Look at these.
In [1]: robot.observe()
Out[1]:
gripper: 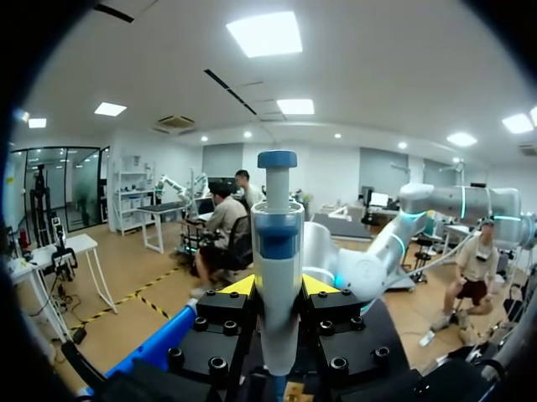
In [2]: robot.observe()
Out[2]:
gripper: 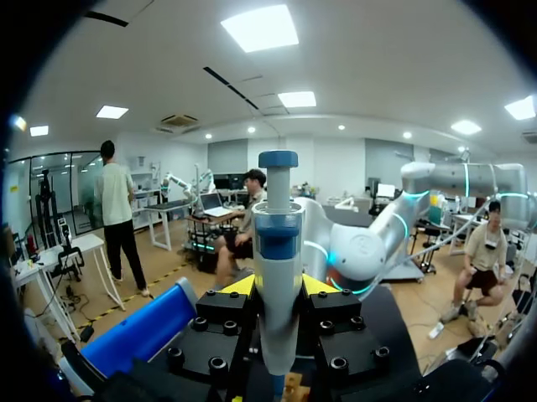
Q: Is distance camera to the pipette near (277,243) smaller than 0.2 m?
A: Yes
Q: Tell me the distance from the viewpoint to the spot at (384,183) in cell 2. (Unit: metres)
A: 4.71 m
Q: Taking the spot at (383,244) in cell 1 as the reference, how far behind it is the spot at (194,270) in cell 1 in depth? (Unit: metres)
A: 1.74 m
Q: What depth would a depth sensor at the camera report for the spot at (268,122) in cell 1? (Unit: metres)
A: 3.64 m
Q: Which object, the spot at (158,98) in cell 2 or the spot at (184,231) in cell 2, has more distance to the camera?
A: The spot at (184,231) in cell 2
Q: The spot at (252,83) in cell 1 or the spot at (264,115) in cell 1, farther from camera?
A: The spot at (264,115) in cell 1
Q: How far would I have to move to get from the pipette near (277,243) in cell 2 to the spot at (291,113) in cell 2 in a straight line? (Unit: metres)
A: 3.96 m
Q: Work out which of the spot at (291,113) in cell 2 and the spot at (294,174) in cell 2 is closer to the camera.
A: The spot at (291,113) in cell 2
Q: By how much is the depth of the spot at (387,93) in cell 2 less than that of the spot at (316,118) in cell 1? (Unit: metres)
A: 1.41 m
